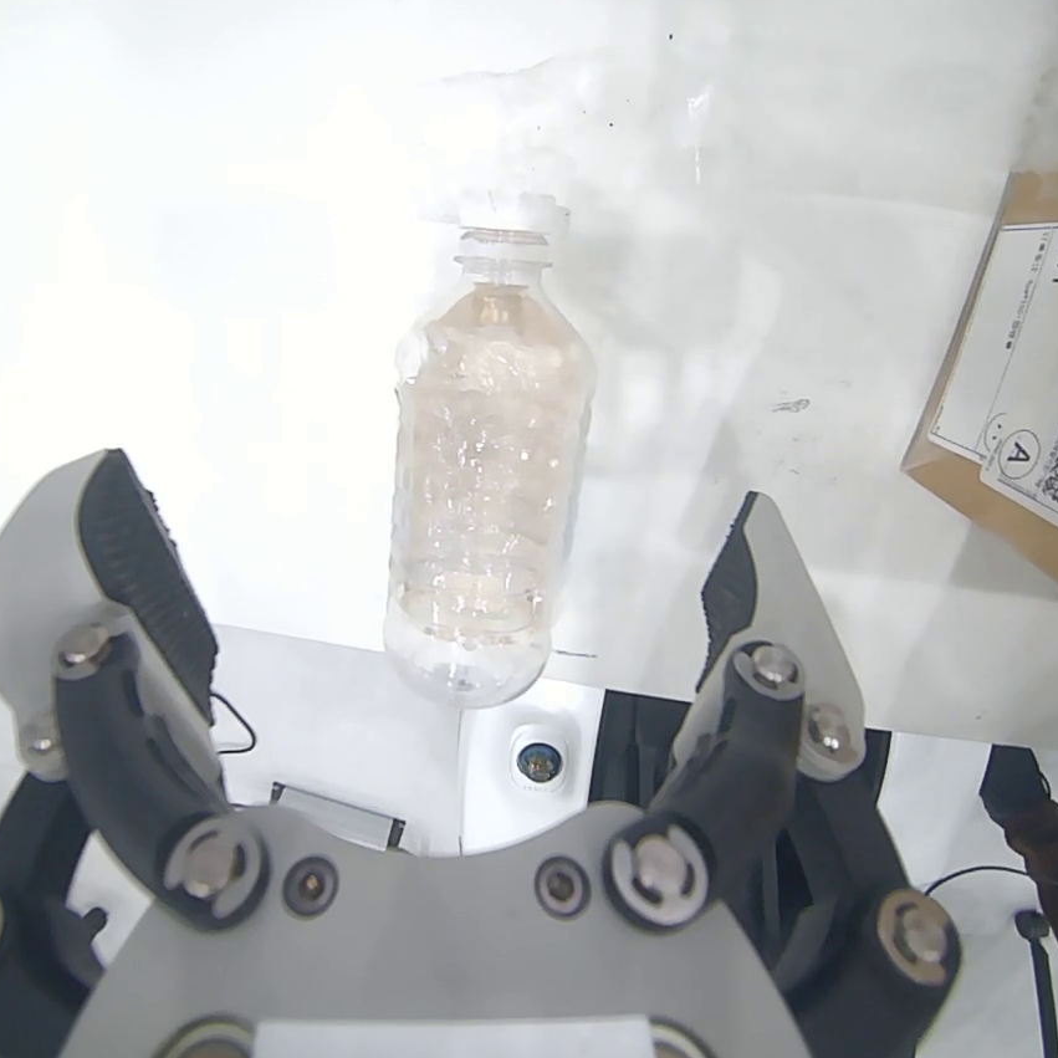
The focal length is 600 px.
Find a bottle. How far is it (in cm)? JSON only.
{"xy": [496, 378], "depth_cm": 18.1}
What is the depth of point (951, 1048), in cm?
127.9
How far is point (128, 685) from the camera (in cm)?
8.0
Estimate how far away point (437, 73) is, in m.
0.20
